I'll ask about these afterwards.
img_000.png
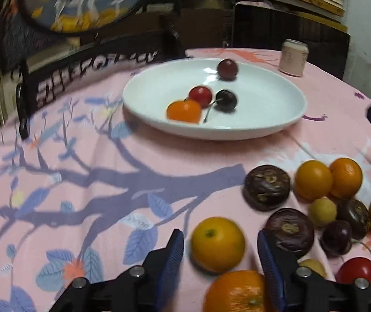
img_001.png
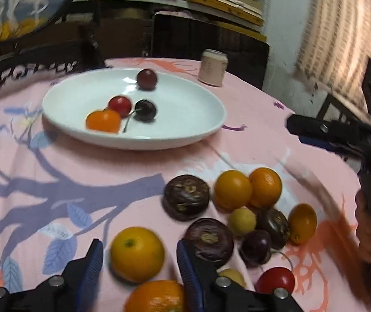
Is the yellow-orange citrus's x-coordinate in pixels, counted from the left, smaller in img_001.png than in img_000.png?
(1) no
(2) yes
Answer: 2
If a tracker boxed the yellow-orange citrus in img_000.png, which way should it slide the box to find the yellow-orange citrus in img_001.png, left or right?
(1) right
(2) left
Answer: 2
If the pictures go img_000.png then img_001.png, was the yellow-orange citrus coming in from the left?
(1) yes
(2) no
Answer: 2
